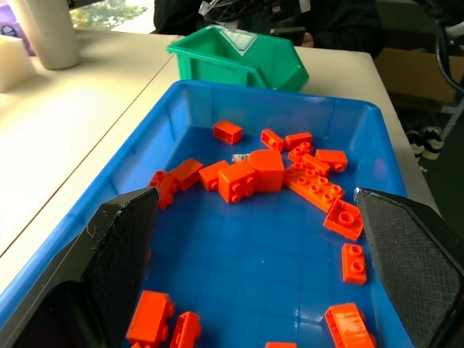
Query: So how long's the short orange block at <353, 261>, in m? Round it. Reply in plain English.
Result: Around 0.03 metres long.
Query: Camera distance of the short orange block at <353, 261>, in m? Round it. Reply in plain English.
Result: Approximately 0.22 metres.
